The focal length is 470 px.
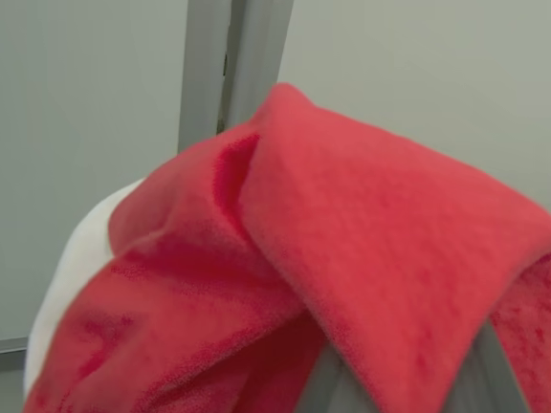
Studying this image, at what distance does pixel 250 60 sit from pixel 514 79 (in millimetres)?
282

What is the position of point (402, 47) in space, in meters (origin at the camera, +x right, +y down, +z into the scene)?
(0.114, -0.147, 0.408)

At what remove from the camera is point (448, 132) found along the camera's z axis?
1.592ft

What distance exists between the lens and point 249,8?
368mm

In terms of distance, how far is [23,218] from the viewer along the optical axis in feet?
1.455

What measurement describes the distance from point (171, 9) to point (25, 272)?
0.914ft

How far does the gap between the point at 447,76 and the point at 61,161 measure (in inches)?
13.70

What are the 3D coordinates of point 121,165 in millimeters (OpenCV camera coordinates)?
(-126, -35, 433)

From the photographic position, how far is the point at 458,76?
1.440 ft

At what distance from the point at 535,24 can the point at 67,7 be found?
0.405 meters

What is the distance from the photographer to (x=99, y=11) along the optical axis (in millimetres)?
348

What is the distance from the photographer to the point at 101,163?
427mm

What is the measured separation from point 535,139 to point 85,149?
480mm

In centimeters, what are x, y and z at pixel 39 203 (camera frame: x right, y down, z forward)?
(-18.9, -0.4, 43.7)

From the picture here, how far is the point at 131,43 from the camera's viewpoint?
1.204 feet

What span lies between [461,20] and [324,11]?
134 mm

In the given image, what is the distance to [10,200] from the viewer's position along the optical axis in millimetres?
429

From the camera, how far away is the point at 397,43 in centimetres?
40.5
